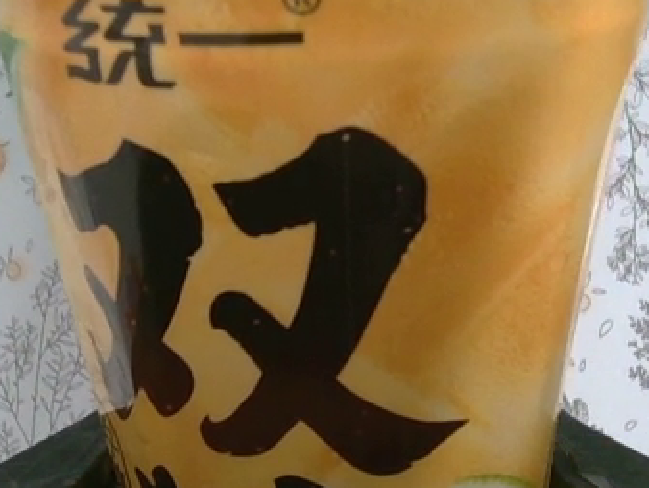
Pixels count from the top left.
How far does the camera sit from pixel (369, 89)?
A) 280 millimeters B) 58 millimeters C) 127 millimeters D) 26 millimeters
B
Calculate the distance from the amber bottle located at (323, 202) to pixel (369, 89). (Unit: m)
0.010 meters.
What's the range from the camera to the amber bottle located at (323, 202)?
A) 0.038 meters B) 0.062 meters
B
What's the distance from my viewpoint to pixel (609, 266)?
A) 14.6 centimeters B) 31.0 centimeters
B
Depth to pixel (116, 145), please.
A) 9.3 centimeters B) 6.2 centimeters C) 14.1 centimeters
B
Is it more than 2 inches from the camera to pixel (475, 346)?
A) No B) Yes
B
